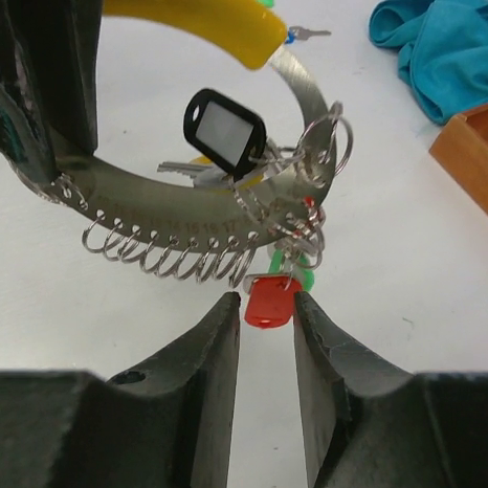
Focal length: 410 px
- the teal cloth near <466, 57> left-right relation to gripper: Right
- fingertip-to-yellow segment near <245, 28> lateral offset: 6 mm left
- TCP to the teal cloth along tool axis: 354 mm
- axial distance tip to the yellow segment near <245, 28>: 43 mm
